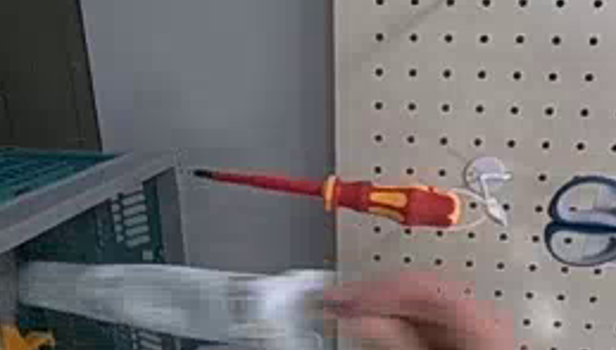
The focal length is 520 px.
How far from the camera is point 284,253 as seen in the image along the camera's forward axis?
1.815 feet

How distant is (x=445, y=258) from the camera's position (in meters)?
0.471

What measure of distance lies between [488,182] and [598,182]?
0.382 ft

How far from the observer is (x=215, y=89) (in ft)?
1.695

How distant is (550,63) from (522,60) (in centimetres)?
2.3

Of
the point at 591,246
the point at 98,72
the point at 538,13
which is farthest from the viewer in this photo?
the point at 98,72

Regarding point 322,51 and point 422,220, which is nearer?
point 422,220

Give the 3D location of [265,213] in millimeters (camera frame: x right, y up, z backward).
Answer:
(-42, -39, -545)

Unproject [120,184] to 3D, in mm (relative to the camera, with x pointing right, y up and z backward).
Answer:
(-117, -6, -345)

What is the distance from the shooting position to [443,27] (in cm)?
41.4

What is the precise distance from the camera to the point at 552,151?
418 millimetres

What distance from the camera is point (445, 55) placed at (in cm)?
42.0

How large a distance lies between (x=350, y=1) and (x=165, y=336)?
327 millimetres

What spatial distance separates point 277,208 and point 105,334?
190 mm

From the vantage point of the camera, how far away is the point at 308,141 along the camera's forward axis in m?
0.508

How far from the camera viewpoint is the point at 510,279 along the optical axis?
46.1 cm

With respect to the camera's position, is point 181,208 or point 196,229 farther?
point 196,229

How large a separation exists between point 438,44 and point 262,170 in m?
0.216

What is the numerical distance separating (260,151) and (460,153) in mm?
198

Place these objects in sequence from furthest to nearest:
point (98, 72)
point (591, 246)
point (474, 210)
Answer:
1. point (98, 72)
2. point (474, 210)
3. point (591, 246)

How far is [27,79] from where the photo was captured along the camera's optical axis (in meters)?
0.510

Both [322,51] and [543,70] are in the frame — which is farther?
[322,51]

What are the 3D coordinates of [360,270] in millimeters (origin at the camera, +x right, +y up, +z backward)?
(52, -92, -497)
